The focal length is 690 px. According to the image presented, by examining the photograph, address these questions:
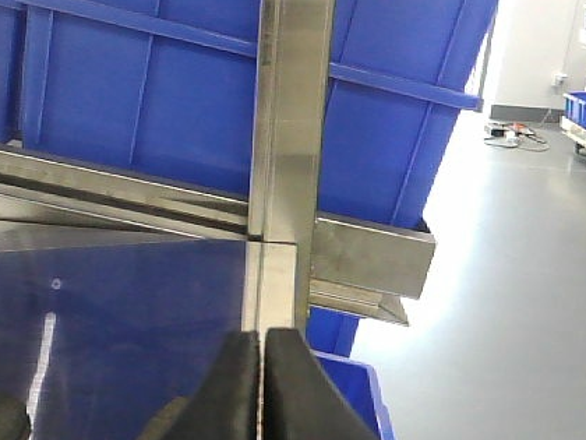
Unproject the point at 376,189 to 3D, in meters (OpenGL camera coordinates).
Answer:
(0.089, 0.033, -0.744)

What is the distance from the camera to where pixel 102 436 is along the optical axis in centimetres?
38.0

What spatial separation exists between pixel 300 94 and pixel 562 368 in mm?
1670

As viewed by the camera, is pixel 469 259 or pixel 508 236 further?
pixel 508 236

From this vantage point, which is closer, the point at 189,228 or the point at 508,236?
the point at 189,228

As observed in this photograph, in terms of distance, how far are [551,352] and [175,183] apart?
66.40 inches

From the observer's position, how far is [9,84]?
74.7 centimetres

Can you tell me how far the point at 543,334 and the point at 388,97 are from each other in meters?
1.69

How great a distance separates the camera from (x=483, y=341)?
2.11 meters

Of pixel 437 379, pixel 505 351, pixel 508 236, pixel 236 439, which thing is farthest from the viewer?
pixel 508 236

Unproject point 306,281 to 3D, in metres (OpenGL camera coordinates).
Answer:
(0.013, -0.059, -0.666)

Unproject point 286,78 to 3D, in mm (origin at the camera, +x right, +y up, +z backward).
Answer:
(-5, 124, -606)

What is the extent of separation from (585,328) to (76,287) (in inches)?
80.12

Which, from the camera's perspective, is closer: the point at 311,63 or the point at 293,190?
the point at 311,63

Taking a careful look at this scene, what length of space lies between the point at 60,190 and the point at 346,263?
303mm

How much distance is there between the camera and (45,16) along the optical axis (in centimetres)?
67.7

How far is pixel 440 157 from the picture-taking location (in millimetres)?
732

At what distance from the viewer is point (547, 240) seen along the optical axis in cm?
290.8

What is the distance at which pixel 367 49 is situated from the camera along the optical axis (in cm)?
69.4

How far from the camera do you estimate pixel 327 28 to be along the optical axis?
1.932 ft

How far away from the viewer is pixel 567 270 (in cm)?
264.2

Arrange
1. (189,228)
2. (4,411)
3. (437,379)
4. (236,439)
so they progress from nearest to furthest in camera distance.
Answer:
(236,439)
(4,411)
(189,228)
(437,379)

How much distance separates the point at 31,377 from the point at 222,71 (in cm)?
38.0
